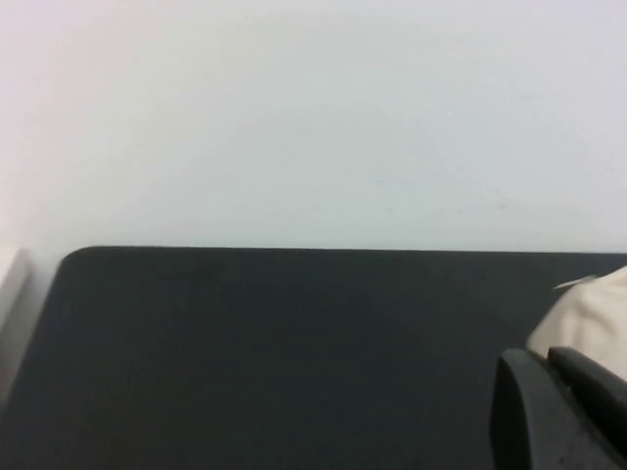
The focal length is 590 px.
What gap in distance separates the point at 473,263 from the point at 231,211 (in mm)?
229

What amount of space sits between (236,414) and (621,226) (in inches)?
17.40

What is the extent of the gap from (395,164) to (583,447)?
1.512 ft

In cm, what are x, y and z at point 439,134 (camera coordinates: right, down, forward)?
(11.4, -9.5, 52.0)

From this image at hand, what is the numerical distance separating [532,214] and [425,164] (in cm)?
13.1

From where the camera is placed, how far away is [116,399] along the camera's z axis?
0.390 m

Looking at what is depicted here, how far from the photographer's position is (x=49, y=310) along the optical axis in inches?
17.90

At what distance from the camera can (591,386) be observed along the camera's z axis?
0.095m

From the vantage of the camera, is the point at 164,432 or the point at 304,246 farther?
the point at 304,246

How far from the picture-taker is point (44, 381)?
397mm

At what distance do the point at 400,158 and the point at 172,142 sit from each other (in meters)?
0.196

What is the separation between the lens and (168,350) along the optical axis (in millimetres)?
430

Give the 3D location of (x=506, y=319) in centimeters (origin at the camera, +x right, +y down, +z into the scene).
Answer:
(16.2, 6.3, 49.0)

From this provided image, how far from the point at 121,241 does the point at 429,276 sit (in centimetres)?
27.5

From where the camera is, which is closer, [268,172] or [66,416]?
[66,416]

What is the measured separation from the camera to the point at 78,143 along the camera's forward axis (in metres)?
0.475

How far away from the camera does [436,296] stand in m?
0.508

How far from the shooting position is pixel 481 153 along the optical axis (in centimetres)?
53.7

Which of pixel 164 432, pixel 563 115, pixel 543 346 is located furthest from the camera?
pixel 563 115

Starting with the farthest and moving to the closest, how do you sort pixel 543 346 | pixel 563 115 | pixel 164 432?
pixel 563 115, pixel 543 346, pixel 164 432

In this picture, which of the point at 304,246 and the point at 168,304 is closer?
the point at 168,304

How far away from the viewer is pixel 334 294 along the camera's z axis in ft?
1.634

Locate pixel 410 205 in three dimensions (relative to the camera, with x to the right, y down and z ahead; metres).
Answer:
(0.094, -0.035, 0.552)
